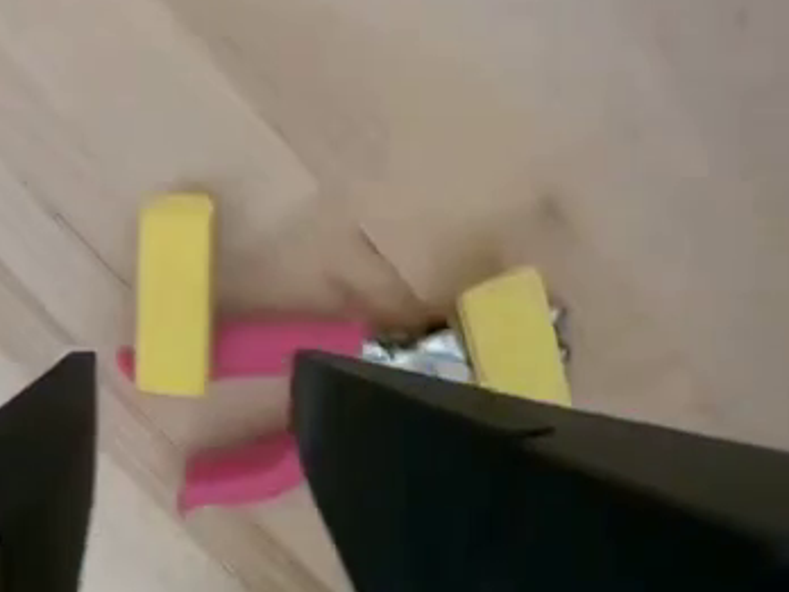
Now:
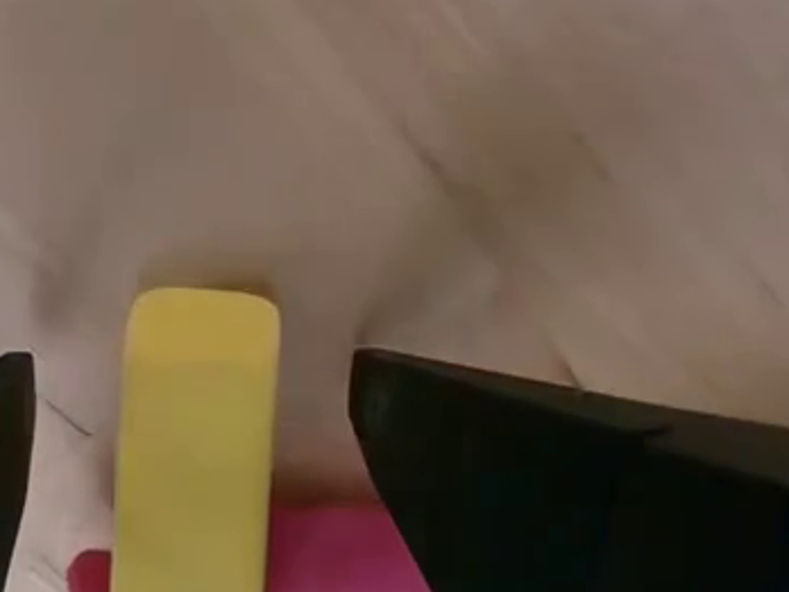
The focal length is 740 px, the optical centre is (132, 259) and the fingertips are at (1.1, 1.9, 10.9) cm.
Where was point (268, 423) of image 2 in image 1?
[207, 270]
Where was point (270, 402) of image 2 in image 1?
[208, 254]
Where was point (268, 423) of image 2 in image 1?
[207, 270]
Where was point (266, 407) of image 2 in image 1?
[204, 260]
